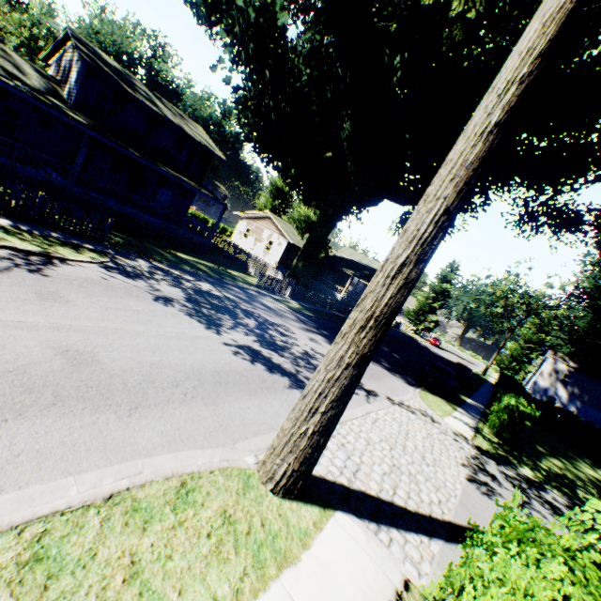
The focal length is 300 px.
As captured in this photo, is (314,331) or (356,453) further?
(314,331)

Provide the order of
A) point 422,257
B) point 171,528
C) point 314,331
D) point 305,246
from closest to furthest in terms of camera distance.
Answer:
point 171,528 < point 422,257 < point 314,331 < point 305,246

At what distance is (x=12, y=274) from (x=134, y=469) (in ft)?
21.9

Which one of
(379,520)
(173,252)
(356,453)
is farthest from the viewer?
(173,252)

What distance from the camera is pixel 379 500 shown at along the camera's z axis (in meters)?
6.33

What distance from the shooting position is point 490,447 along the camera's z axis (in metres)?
13.9

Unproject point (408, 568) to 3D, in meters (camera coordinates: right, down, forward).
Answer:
(1.83, 4.53, 5.08)

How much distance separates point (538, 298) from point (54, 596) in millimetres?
51755

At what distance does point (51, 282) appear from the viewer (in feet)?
27.1

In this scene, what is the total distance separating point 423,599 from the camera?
459 centimetres

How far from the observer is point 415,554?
5.45 m

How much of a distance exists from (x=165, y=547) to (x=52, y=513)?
1293 mm

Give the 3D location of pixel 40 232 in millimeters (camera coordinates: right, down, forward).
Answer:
(-9599, -2517, 11109)

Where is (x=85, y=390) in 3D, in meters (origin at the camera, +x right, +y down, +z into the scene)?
(-3.78, 1.58, 5.29)

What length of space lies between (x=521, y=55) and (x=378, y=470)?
8.37m

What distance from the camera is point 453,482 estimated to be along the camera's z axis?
8805 millimetres

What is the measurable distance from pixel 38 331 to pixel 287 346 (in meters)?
8.63

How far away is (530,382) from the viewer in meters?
43.2

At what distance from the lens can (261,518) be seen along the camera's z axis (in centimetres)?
449

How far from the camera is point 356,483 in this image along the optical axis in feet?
21.2

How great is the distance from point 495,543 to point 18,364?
24.7ft

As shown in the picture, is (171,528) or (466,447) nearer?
(171,528)

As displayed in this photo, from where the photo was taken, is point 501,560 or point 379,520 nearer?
point 501,560
